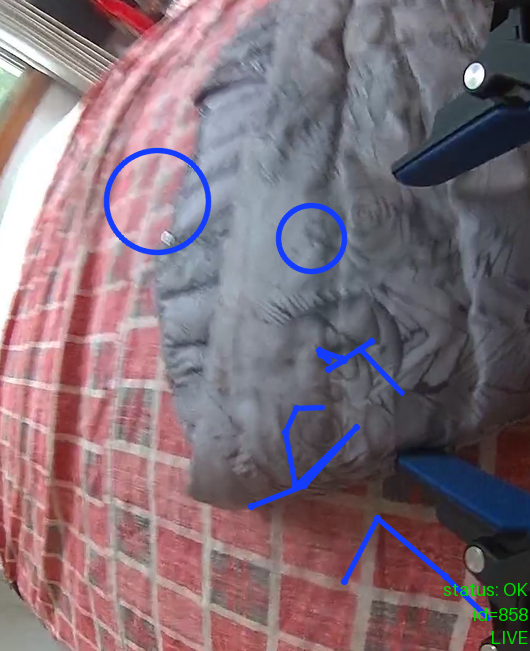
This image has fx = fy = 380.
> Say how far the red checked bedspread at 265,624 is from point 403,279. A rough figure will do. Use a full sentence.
Point 403,279 lies at a distance from the red checked bedspread at 265,624 of about 20cm.
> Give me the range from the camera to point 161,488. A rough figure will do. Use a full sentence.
From the viewpoint of this photo, point 161,488 is 23cm away.
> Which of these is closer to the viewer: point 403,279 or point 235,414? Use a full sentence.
Of point 403,279 and point 235,414, the camera is closer to point 403,279.
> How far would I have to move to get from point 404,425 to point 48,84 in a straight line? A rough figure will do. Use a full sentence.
As the crow flies, point 404,425 to point 48,84 is 233cm.
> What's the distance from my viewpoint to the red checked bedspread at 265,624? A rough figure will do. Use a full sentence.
The red checked bedspread at 265,624 is at a depth of 17cm.
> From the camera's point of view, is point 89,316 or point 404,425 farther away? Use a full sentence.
Of point 404,425 and point 89,316, the one sitting further away is point 89,316.
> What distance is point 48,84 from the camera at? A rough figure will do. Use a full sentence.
Point 48,84 has a depth from the camera of 152cm.
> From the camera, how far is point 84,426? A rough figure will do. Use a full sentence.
The z-distance from the camera to point 84,426 is 30cm.
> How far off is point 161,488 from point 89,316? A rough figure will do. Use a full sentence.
The straight-line distance between point 89,316 and point 161,488 is 18cm.
